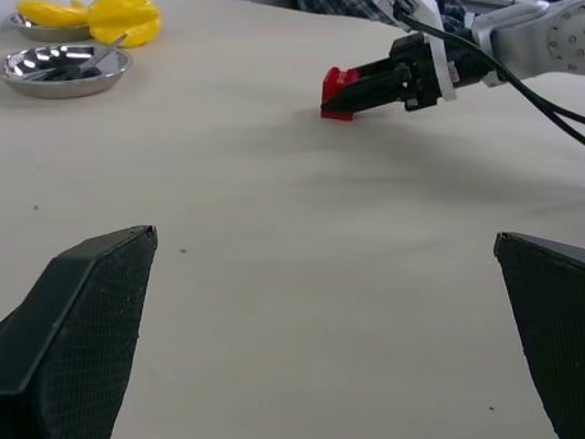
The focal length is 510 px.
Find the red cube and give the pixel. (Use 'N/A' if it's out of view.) (329, 86)
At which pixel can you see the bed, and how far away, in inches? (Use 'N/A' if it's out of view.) N/A
